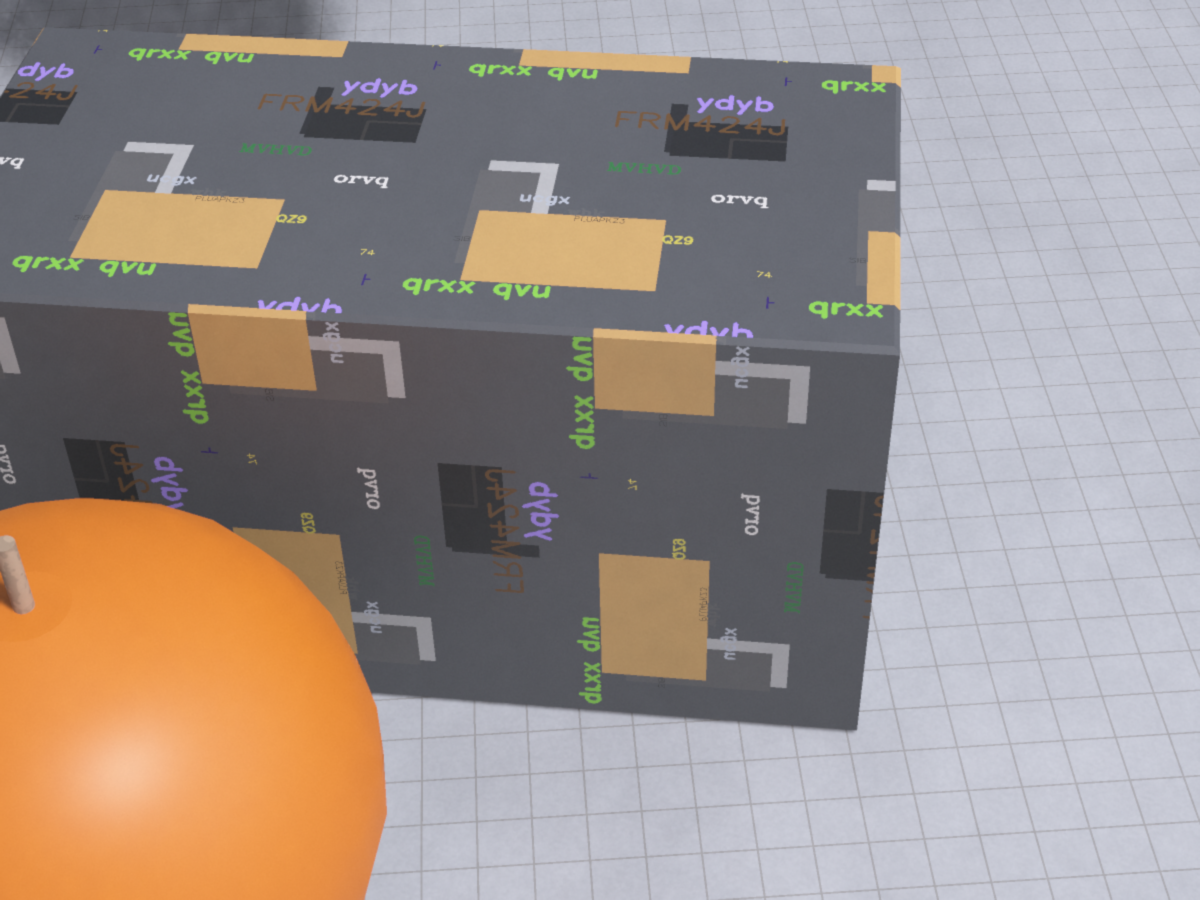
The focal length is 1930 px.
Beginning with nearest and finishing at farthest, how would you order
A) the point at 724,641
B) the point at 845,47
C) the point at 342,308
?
the point at 342,308, the point at 724,641, the point at 845,47

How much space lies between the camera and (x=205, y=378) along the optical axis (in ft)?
0.85

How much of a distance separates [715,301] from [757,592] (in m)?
0.05

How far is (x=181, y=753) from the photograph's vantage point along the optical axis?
0.21 meters

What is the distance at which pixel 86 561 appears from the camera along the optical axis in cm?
22.6

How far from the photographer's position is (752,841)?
27.8cm

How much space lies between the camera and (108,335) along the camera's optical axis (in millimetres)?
255

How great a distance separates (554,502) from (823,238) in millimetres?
51

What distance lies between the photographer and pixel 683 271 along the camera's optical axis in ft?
0.83

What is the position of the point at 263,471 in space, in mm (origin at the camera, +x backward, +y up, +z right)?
(-269, -3, -47)

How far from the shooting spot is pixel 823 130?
0.910 feet

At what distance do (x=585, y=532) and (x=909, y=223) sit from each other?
14.6 centimetres

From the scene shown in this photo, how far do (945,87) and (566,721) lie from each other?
7.67 inches

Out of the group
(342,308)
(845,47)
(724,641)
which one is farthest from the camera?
(845,47)

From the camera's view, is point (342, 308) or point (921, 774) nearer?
point (342, 308)

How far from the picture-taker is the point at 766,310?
0.811ft

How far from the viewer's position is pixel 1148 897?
0.27 m

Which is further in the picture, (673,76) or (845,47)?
(845,47)

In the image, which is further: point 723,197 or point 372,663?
point 372,663

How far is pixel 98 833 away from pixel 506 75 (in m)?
0.13

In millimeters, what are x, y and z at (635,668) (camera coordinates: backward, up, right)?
(-288, -33, 5)

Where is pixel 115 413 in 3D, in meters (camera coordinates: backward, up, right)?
(-0.264, 0.005, -0.066)

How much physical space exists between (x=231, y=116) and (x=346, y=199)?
2.9 centimetres
